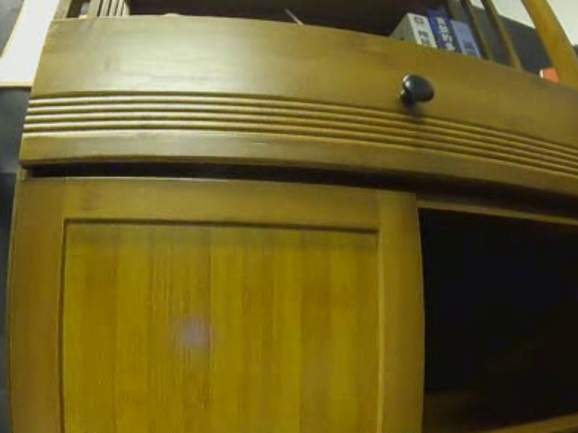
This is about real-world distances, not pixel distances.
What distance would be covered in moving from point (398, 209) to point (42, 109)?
0.843ft

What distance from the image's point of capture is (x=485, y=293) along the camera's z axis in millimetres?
617

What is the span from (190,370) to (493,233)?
320 millimetres

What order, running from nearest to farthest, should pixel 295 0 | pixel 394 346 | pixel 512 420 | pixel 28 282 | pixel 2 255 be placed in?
pixel 28 282, pixel 394 346, pixel 512 420, pixel 2 255, pixel 295 0

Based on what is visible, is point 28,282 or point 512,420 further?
point 512,420

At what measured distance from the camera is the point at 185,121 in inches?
11.87

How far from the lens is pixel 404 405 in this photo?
294mm

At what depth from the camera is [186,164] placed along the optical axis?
0.30 metres

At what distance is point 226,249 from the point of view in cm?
29.0

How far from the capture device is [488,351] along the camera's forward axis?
59.1 centimetres

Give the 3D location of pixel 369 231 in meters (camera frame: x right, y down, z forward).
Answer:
(0.055, 0.011, 0.320)

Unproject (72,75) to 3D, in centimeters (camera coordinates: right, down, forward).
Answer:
(-14.5, -11.9, 29.5)

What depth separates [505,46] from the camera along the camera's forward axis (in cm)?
60.8

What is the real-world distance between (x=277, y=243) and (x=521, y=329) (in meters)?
0.41

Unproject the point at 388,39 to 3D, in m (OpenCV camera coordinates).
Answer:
(0.088, -0.176, 0.376)

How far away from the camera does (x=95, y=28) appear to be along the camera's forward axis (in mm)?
315

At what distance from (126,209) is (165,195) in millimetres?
27

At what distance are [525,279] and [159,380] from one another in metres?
0.47

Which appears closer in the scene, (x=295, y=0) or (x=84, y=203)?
(x=84, y=203)

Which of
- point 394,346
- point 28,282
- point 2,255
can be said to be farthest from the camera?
point 2,255

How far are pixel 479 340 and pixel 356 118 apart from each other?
0.45 metres

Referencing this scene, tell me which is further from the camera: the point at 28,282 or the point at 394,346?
the point at 394,346

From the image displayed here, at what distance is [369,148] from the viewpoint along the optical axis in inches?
12.91
